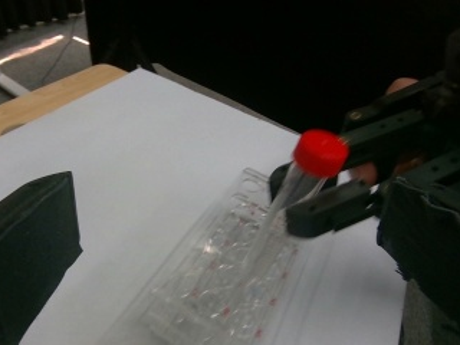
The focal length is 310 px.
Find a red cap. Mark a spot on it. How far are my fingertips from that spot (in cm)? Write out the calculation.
Where the fingertips would meet: at (225, 194), depth ≈ 11.4 cm
Red cap: at (322, 150), depth ≈ 13.1 cm
Forward = object depth - fingertip depth = 13.1 - 11.4 = 1.7 cm
Right of the fingertips ≈ 4.3 cm
Down from the fingertips ≈ -1.7 cm
Straight-line distance = √(forward² + right² + down²) = √(1.7² + 4.3² + (-1.7)²) = 4.9 cm
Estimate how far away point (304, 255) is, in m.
0.329
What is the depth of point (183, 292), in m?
0.212
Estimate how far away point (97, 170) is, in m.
0.385
